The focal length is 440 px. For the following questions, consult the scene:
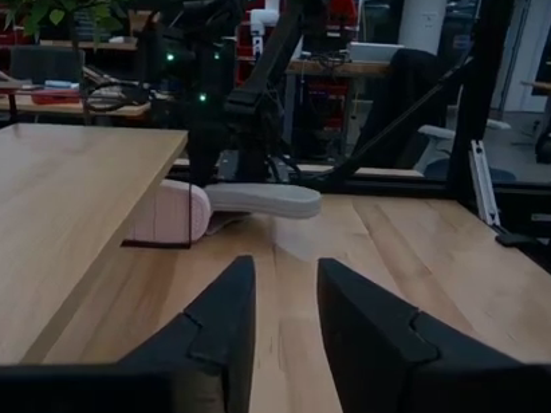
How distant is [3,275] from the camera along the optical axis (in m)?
0.173

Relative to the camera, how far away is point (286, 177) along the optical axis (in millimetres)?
773

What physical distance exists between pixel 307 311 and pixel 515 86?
547.7cm

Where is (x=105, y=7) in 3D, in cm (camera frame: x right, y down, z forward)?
(-22.2, -26.0, 55.0)

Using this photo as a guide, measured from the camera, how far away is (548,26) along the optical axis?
15.803 ft

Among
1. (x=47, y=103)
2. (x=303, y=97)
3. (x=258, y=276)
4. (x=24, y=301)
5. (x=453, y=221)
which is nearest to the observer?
(x=24, y=301)

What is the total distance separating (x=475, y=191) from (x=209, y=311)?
79.4 centimetres

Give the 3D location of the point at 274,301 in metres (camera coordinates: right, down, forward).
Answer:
(-0.002, 0.097, 0.444)

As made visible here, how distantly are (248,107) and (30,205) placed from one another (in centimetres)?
44.8

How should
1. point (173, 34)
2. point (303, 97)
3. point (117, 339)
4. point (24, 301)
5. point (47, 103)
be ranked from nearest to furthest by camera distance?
point (24, 301)
point (117, 339)
point (173, 34)
point (47, 103)
point (303, 97)

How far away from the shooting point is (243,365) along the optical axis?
0.251 feet

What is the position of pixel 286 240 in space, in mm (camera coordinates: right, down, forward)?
(14, 46, 589)

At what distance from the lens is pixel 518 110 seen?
507.4cm

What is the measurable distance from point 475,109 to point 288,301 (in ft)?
1.773

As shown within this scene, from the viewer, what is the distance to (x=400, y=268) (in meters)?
0.546

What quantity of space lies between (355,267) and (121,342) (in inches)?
11.52

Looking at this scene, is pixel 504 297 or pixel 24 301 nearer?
pixel 24 301

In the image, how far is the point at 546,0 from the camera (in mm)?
4752

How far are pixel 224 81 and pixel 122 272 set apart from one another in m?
0.305

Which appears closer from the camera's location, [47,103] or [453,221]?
[453,221]

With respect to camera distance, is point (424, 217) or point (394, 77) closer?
point (424, 217)

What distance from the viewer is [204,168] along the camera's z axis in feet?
1.966

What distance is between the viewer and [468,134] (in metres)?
0.793
